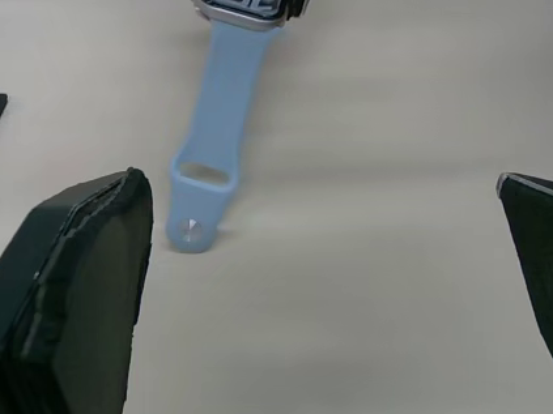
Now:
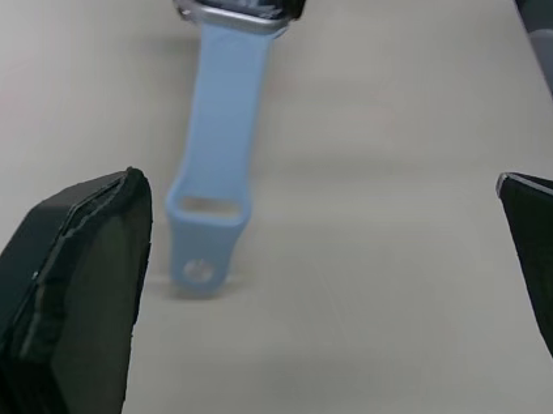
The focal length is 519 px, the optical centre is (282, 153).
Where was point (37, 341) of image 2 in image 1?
on the gripper
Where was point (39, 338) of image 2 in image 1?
on the gripper
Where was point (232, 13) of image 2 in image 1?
moved
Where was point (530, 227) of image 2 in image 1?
on the gripper
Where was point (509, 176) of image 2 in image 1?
on the gripper
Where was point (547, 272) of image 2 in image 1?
on the gripper
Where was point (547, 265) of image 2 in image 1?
on the gripper
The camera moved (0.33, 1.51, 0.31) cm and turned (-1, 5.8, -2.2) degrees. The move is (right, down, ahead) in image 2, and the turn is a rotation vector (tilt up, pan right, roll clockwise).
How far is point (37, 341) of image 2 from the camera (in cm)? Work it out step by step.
Same point in image 1: it moves with the camera, so can't triangulate
Depth by eye: about 5.5 cm
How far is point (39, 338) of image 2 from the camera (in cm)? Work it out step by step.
Same point in image 1: it moves with the camera, so can't triangulate
Depth by eye: about 5.6 cm
